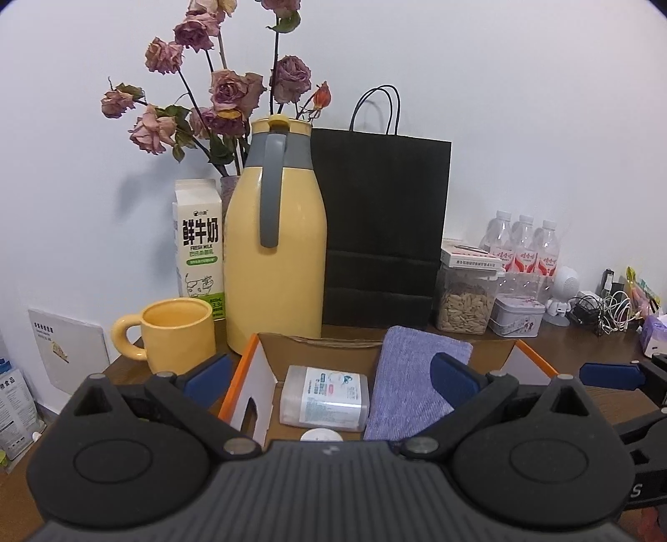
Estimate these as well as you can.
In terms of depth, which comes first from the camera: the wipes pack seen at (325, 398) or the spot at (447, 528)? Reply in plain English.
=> Comparing the wipes pack seen at (325, 398) and the spot at (447, 528), the smaller distance from the camera belongs to the spot at (447, 528).
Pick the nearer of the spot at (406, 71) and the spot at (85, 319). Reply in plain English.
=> Between the spot at (406, 71) and the spot at (85, 319), the one more in the foreground is the spot at (406, 71).
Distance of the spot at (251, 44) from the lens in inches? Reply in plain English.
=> The estimated depth of the spot at (251, 44) from the camera is 19.6 inches.
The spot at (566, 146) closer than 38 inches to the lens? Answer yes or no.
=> Yes
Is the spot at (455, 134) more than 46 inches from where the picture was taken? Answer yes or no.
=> No
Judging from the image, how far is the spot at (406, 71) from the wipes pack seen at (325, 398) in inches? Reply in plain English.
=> The distance of the spot at (406, 71) from the wipes pack seen at (325, 398) is about 23.4 inches.
